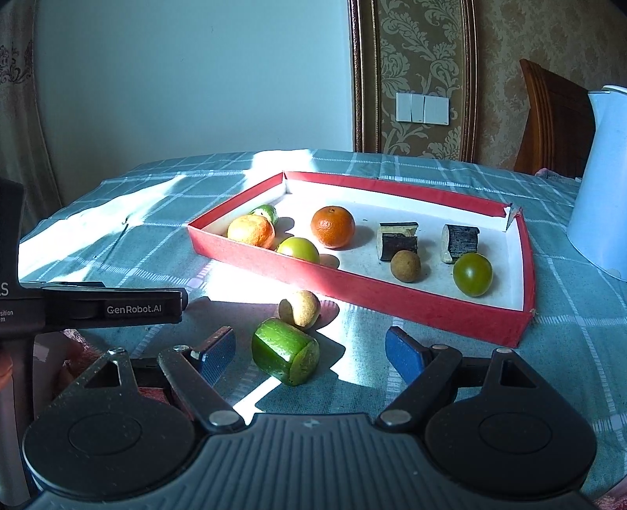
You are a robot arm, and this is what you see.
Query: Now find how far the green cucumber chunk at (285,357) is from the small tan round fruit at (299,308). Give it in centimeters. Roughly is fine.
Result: 5 centimeters
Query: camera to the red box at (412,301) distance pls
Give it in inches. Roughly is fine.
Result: 7 inches
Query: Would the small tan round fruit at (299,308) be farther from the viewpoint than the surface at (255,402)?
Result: yes
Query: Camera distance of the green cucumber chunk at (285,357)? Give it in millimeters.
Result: 153 millimeters
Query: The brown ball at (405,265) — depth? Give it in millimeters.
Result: 227 millimeters
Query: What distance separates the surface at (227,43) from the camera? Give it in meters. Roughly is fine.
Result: 0.69 meters
